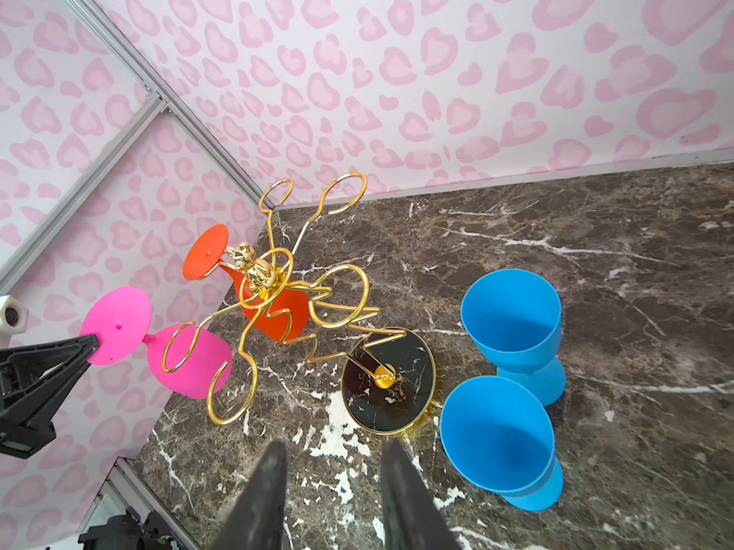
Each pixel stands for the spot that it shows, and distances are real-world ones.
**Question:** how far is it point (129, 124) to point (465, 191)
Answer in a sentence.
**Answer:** Measured in 3D, the distance from point (129, 124) to point (465, 191) is 748 millimeters.

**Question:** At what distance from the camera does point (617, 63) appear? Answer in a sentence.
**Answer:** Judging by eye, point (617, 63) is 462 millimeters from the camera.

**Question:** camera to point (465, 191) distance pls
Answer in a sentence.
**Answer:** The distance between the camera and point (465, 191) comes out to 660 millimeters.

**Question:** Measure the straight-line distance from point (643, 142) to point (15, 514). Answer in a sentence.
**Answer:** The real-world distance between point (643, 142) and point (15, 514) is approximately 1269 millimeters.

